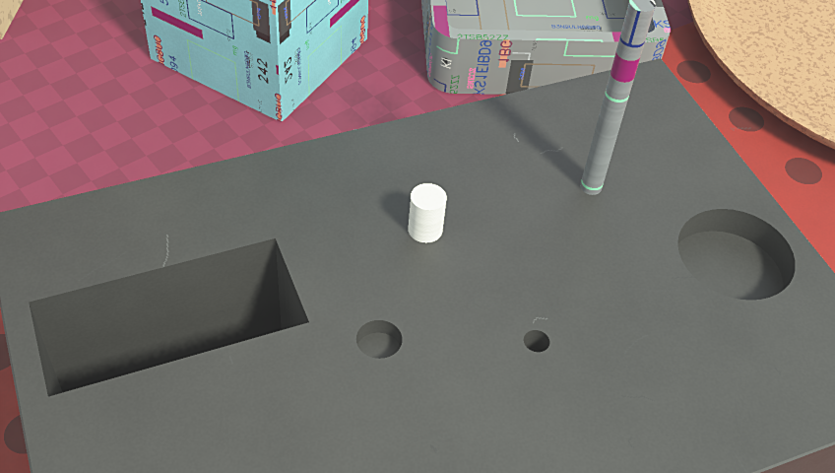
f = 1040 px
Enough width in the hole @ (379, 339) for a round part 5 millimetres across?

Yes.

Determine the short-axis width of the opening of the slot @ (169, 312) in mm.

Approximately 29 millimetres.

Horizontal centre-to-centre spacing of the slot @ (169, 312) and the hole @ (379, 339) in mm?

Approximately 54 millimetres.

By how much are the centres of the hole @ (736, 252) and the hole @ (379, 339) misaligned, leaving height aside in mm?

Approximately 103 millimetres.

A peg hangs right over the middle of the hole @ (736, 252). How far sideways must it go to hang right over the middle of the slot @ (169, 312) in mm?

Approximately 154 millimetres.

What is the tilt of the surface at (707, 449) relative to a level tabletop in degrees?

Approximately 0°.

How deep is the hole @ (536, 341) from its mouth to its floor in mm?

Approximately 8 millimetres.

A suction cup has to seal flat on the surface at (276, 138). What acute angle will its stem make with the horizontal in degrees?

Approximately 90°.

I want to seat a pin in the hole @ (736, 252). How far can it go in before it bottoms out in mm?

Approximately 10 millimetres.

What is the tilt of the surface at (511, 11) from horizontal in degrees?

Approximately 0°.

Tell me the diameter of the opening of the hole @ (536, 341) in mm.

Approximately 7 millimetres.

